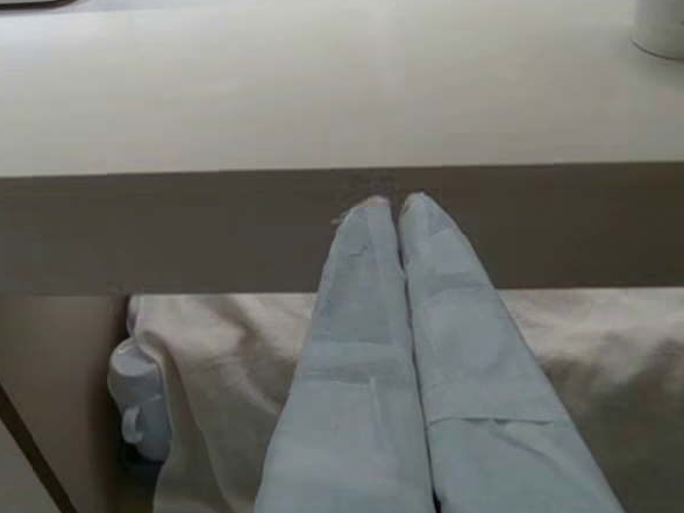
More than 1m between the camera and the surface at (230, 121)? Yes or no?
No.
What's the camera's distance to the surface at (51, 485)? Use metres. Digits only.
0.660
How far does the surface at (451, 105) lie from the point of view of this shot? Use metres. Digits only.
0.451
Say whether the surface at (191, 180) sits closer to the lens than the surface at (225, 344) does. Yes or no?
Yes.
